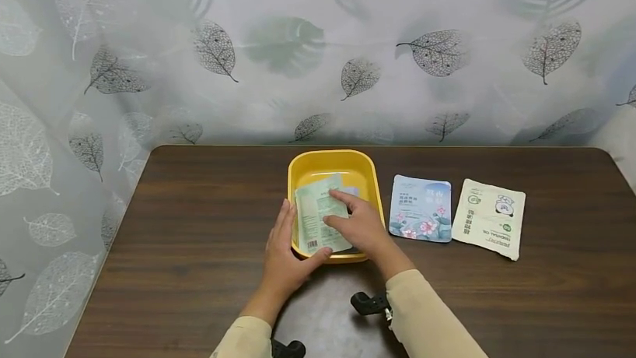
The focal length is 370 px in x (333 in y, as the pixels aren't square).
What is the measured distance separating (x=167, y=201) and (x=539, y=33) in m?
0.764

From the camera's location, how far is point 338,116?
0.797 m

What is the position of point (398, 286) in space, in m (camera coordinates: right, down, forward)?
(0.108, 0.160, 0.497)

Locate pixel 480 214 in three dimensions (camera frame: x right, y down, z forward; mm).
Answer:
(307, 75, 691)

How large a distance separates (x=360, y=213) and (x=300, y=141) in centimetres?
37.2

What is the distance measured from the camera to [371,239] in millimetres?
540

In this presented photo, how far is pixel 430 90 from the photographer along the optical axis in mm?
739

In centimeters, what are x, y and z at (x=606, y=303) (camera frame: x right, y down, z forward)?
(45.3, 21.6, 57.8)

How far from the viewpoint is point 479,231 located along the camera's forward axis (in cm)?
67.0

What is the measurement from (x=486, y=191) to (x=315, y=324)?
430mm

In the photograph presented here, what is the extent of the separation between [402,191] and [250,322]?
1.287 ft

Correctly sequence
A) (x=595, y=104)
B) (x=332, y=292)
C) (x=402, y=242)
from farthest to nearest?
1. (x=595, y=104)
2. (x=402, y=242)
3. (x=332, y=292)

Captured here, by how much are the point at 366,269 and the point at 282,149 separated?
0.395m

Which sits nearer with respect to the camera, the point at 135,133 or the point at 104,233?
the point at 104,233

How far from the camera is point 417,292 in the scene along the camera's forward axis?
1.571 ft

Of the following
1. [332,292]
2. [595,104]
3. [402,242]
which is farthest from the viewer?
[595,104]

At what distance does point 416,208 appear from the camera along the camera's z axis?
71.1cm

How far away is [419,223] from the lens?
68.9cm

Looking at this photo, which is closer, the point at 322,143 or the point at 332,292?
the point at 332,292

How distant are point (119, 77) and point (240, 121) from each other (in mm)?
248

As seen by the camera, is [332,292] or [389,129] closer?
[332,292]

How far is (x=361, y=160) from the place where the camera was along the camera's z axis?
0.690 metres

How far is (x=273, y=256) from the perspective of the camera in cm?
59.3
